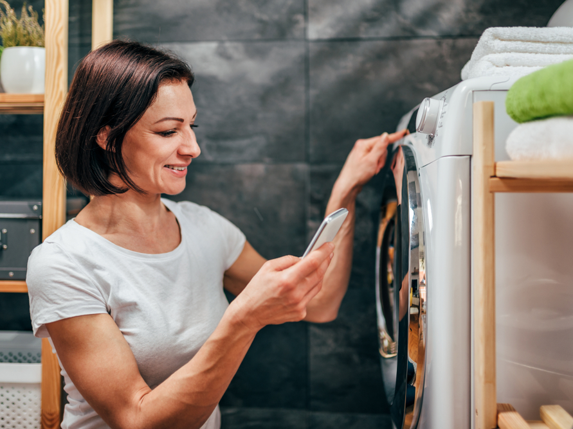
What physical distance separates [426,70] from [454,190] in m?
0.71

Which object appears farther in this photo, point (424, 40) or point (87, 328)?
point (424, 40)

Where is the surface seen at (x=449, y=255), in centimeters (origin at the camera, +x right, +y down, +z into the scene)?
(28, 7, 63)

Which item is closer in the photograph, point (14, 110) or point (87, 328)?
point (87, 328)

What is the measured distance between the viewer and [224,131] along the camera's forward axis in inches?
49.0

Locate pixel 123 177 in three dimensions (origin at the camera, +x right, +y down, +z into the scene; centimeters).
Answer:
(-36, -8, 81)

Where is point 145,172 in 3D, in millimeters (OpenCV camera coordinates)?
(-311, -93, 817)

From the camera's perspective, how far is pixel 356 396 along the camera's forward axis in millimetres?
1230

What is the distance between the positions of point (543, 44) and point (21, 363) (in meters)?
1.48

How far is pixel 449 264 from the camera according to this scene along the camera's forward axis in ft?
2.07

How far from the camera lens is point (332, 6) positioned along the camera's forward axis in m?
1.20

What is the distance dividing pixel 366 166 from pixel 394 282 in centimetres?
33

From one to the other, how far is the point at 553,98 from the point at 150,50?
0.77 metres

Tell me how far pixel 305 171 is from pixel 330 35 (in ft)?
1.47

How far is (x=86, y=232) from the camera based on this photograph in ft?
2.61

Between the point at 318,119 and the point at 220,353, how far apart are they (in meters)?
0.82

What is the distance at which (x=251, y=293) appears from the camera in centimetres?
65

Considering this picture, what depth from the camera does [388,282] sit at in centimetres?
112

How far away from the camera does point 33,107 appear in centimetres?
108

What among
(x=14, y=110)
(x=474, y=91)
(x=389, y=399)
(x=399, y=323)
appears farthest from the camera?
(x=14, y=110)

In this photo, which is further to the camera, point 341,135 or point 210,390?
point 341,135

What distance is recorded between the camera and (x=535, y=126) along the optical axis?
0.47 meters

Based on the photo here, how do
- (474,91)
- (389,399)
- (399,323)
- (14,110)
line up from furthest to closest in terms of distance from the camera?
1. (14,110)
2. (389,399)
3. (399,323)
4. (474,91)
